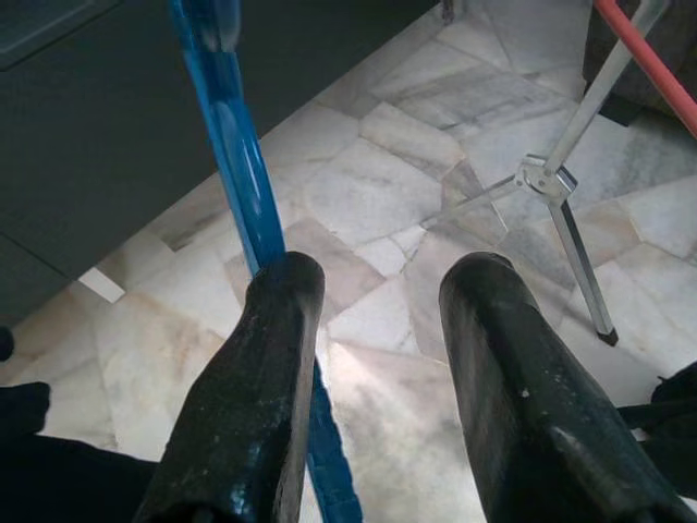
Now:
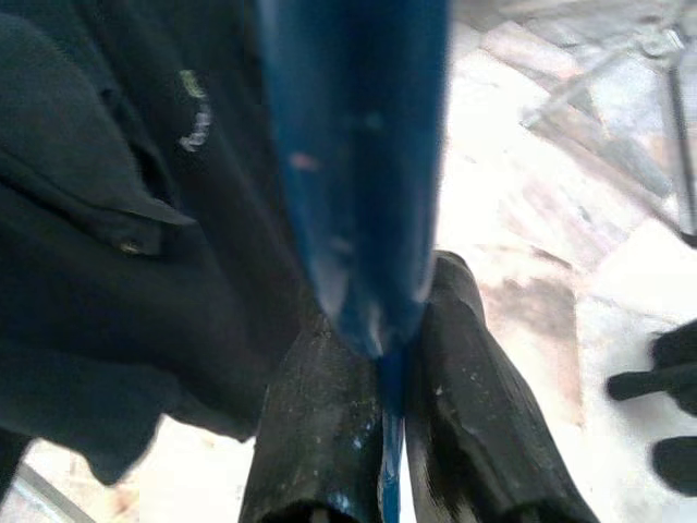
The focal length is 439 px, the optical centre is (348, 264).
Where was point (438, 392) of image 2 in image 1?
on the gripper
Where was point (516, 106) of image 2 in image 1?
[411, 203]
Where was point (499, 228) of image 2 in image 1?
[421, 356]
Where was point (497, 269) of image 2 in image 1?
[429, 409]
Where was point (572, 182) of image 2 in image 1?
hidden
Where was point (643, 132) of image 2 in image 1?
[536, 218]
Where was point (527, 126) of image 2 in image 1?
[427, 228]
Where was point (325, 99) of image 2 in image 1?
moved
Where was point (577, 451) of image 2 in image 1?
out of view
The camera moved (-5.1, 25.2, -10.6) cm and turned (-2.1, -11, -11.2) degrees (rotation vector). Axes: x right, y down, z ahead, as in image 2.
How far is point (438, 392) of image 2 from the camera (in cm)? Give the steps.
Match in image 1: it moves with the camera, so can't triangulate
Depth ≈ 5.9 cm
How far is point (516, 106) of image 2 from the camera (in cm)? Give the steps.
Match in image 1: (411, 203)
Lens distortion: small
With the camera's turn undone = (411, 203) rotated by (2.1, 11, 11.2) degrees = (514, 206)
Shift in y = 206 - 106 = 100 px
Pixels from centre = 206 - 264 = -58 px
Depth = (focal length × move down - pixels from centre × move ahead) / shift = (439 × 25.2 - (-58) × (-10.6)) / 100 = (11062.8 - 614.8) / 100 = 10448 / 100 = 104.5 cm
